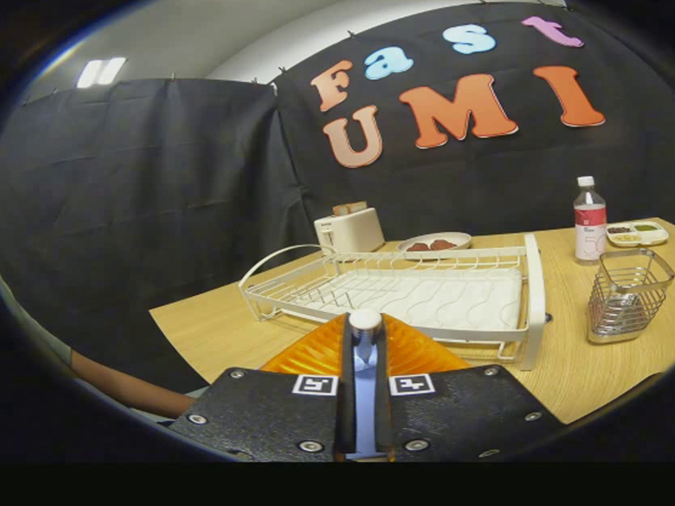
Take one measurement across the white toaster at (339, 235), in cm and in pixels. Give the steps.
Real size: about 19.3 cm
Opposite edges: (318, 240), (380, 227)
Size in the image = sqrt((380 - 318)^2 + (240 - 227)^2) = 63 px
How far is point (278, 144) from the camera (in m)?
1.17
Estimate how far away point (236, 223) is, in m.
1.04
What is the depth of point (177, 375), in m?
0.75
